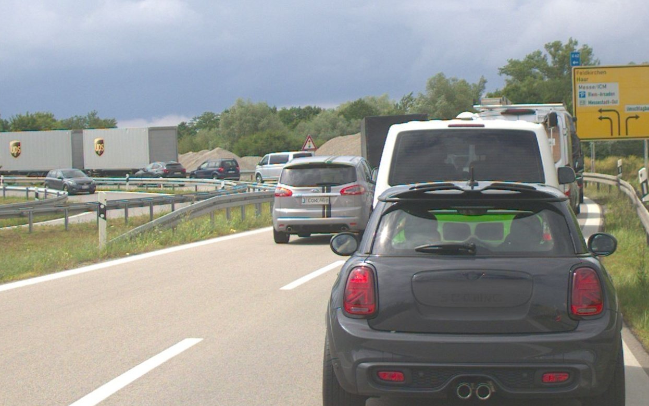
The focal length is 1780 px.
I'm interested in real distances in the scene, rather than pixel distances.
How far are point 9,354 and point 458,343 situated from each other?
18.8 feet

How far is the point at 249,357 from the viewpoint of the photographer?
46.5 feet

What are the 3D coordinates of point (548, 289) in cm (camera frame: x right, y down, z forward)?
(125, 48, 997)

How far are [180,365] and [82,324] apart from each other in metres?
3.56

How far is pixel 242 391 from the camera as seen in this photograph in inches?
474

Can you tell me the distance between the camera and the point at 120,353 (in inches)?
570

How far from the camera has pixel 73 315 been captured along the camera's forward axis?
18174 millimetres

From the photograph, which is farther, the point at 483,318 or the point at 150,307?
the point at 150,307

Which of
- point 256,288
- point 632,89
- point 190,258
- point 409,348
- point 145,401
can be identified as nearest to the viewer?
point 409,348

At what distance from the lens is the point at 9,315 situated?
18.2 meters

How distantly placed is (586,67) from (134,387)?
67.7m

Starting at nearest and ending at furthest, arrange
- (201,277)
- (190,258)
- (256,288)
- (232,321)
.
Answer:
(232,321) < (256,288) < (201,277) < (190,258)

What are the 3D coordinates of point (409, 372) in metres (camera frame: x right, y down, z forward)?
(0.47, 0.94, 9.97)

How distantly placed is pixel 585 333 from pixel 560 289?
10.8 inches

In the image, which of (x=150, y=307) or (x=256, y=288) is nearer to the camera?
(x=150, y=307)

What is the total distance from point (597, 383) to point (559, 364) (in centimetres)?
26

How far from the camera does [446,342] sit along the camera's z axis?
32.9 feet

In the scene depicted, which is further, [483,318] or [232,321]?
[232,321]

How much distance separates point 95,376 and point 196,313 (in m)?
5.35

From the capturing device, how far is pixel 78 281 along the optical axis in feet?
76.6

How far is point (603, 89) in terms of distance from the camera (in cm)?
7879

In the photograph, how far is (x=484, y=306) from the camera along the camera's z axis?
10.0 m

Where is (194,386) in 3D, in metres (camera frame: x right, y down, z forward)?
(-0.90, 1.26, 12.31)
